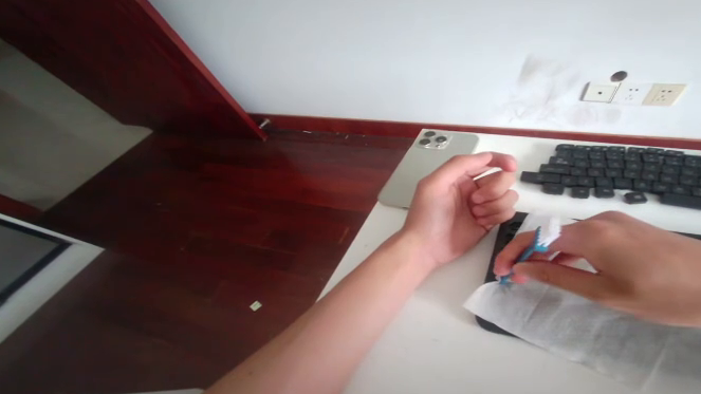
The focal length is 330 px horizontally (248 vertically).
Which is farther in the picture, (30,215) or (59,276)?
(30,215)

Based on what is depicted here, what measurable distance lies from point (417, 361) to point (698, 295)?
0.631 ft

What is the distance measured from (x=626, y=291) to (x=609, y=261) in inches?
0.89

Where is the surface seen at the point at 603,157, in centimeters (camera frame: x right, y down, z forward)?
(27.7, -5.9, 31.9)

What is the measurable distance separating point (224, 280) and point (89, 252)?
28.14 inches

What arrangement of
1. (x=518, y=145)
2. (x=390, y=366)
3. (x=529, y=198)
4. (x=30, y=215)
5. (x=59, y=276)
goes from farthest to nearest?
(x=30, y=215) > (x=59, y=276) > (x=518, y=145) > (x=529, y=198) > (x=390, y=366)

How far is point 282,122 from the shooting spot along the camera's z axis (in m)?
1.805

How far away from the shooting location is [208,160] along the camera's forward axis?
77.10 inches

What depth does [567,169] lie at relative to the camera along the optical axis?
0.319 metres

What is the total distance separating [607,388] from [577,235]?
5.94 inches

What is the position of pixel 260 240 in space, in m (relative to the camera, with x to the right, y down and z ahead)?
(-0.352, 0.242, 1.417)

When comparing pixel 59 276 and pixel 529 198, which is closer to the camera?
pixel 529 198

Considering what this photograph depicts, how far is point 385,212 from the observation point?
36.3cm

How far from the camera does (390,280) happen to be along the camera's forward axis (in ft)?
0.835

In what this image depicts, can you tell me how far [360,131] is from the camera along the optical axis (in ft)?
5.311

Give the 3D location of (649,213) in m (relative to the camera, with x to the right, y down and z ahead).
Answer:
(0.278, 0.018, 0.257)

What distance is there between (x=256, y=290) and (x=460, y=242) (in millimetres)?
1131

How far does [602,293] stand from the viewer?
15.9 centimetres

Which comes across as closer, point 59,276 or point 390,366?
point 390,366

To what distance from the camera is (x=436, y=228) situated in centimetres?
25.9

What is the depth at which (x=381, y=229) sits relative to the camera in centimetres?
35.0

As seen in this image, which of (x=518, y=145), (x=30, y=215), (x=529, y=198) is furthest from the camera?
(x=30, y=215)

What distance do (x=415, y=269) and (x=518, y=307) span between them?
0.092m
